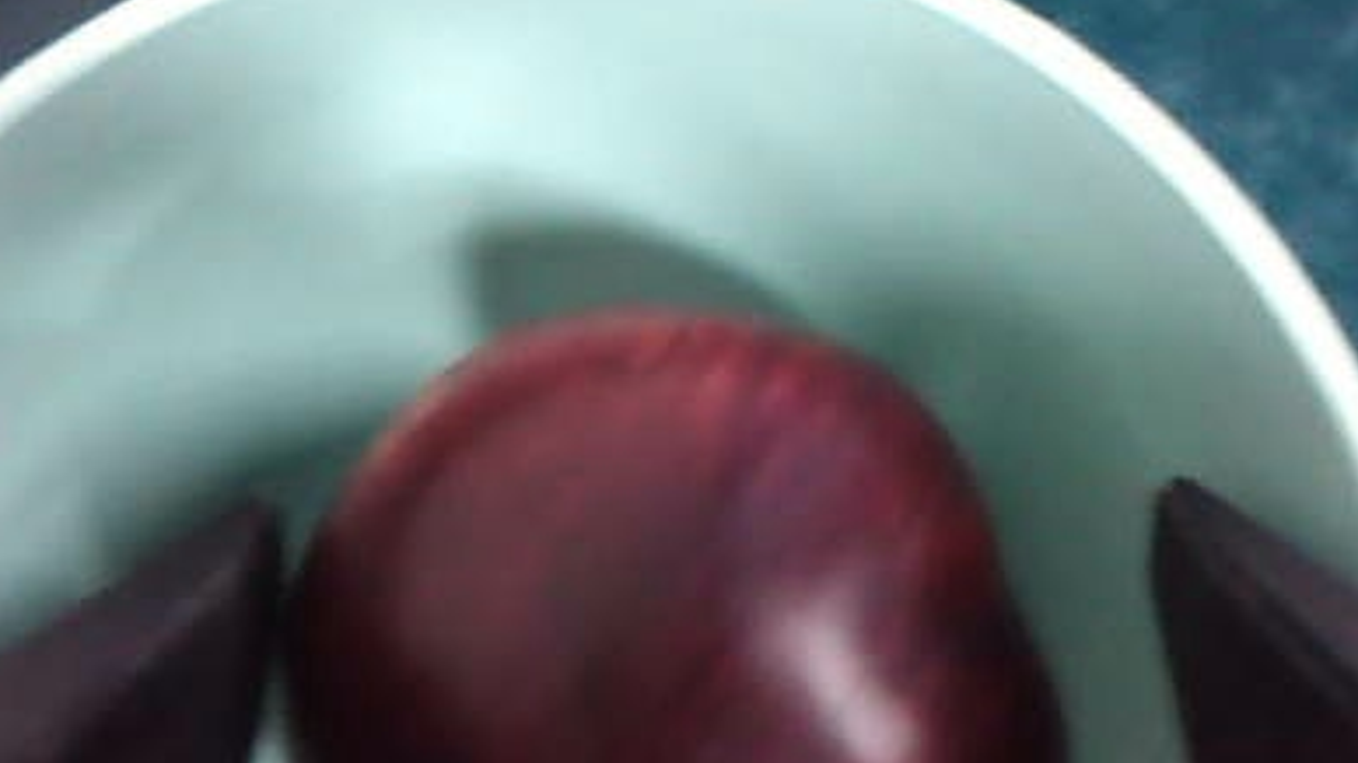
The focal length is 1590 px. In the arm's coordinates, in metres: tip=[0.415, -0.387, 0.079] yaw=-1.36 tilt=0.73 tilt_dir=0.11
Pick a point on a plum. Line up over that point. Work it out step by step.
Plum: at (680, 680)
Going straight down, the gripper lands at: (735, 534)
Gap right in the image ≈ -0.005 m
Gap up in the image ≈ -0.011 m
Image right, in the arm's axes = (cos(yaw), sin(yaw)) = (cos(-1.36), sin(-1.36)) = (0.209, -0.978)
Image up, in the arm's axes = (-sin(yaw), cos(yaw)) = (0.978, 0.209)
Move = gap right · image right + gap up · image up = -0.005 · (0.209, -0.978) + (-0.011) · (0.978, 0.209) = (-0.012, 0.003) m
New position = tip + move = (0.415, -0.387) + (-0.012, 0.003) = (0.403, -0.384) m
Length of the move = √((-0.012)² + 0.003²) = 0.012 m
Already lined up (within 0.02 m)? 0.012 < 0.02, so yes
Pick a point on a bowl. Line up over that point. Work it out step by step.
Bowl: at (106, 260)
Going straight down, the gripper lands at: (735, 534)
Gap right in the image ≈ -0.051 m
Gap up in the image ≈ 0.023 m
Image right, in the arm's axes = (cos(yaw), sin(yaw)) = (cos(-1.36), sin(-1.36)) = (0.209, -0.978)
Image up, in the arm's axes = (-sin(yaw), cos(yaw)) = (0.978, 0.209)
Move = gap right · image right + gap up · image up = -0.051 · (0.209, -0.978) + 0.023 · (0.978, 0.209) = (0.012, 0.055) m
New position = tip + move = (0.415, -0.387) + (0.012, 0.055) = (0.427, -0.332) m
Length of the move = √(0.012² + 0.055²) = 0.056 m
Already lined up (within 0.02 m)? 0.056 ≥ 0.02, so no
